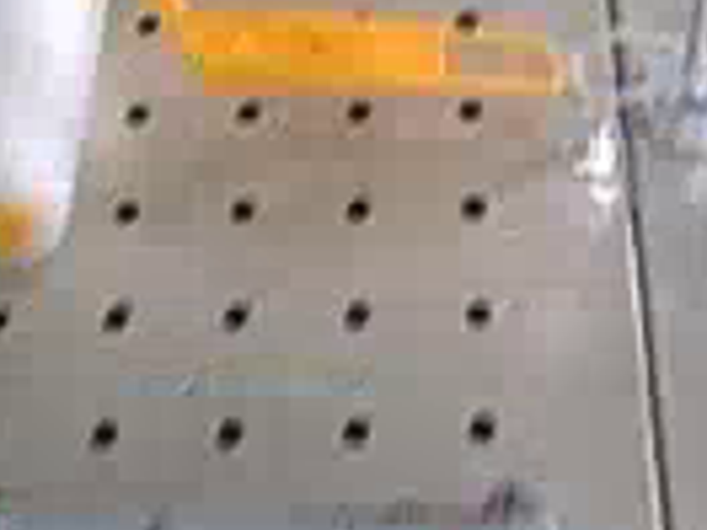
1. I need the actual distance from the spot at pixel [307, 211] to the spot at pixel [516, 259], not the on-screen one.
2.2 in.
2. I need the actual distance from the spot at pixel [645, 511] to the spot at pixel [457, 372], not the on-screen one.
2.1 in.
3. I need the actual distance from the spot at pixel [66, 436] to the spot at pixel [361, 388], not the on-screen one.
2.8 in.
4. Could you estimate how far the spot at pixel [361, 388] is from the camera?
11.0 in.
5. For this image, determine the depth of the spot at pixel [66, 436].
11.0 in.
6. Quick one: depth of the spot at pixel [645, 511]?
10.4 in.
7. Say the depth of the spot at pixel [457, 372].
11.0 in.
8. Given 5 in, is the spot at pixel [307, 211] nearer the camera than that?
Nope.
